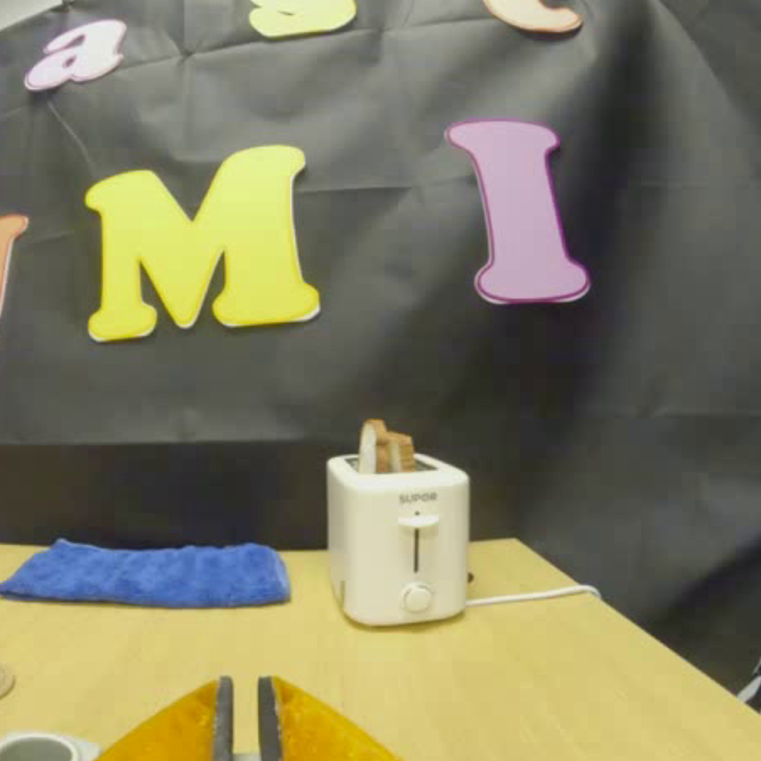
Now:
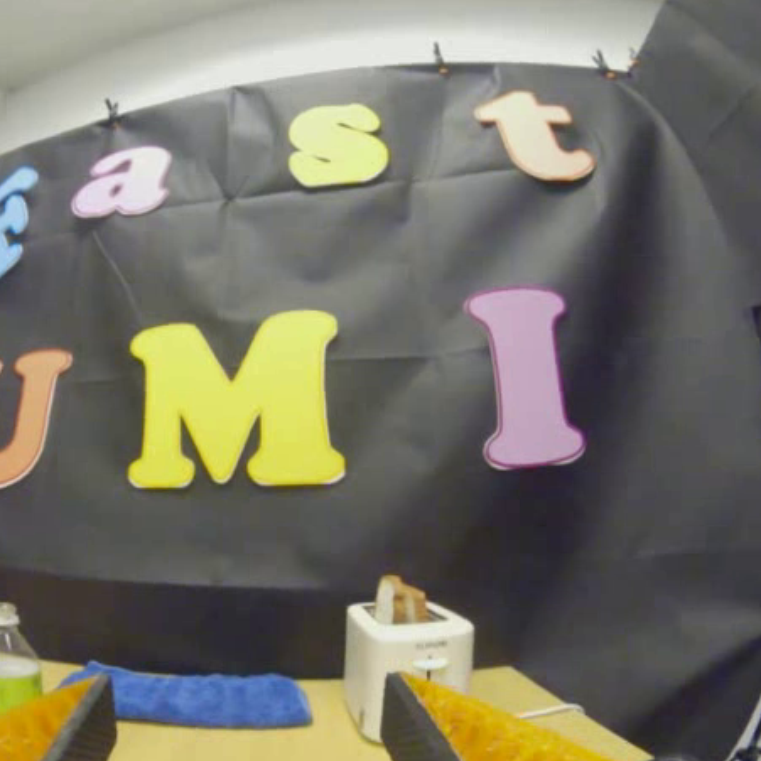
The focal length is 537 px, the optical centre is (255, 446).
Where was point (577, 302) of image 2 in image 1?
[571, 140]
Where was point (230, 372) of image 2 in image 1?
[190, 211]
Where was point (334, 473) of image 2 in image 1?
[308, 308]
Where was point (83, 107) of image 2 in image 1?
[38, 1]
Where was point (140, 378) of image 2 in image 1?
[97, 228]
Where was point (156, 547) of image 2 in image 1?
[120, 404]
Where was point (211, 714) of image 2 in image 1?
[176, 591]
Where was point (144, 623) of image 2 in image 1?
[111, 492]
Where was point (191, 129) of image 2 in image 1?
[147, 2]
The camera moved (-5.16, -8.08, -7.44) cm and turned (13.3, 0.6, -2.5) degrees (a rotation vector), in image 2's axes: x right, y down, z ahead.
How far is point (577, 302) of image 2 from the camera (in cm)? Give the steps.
Match in image 1: (571, 140)
Lens distortion: too large to triangulate
Estimated depth ≈ 72.6 cm
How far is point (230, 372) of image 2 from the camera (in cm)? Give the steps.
Match in image 1: (190, 211)
Lens distortion: too large to triangulate
Estimated depth ≈ 90.1 cm
